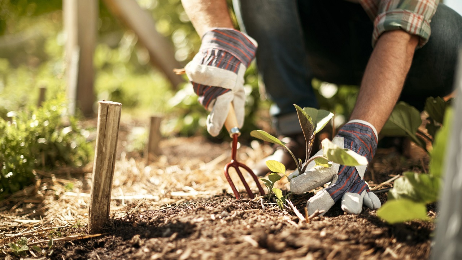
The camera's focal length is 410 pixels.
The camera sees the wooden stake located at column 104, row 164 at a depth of 67 centimetres.
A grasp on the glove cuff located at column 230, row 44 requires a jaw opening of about 11 centimetres.
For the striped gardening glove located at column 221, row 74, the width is 12 centimetres.
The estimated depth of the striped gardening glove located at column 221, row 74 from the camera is 79 centimetres.
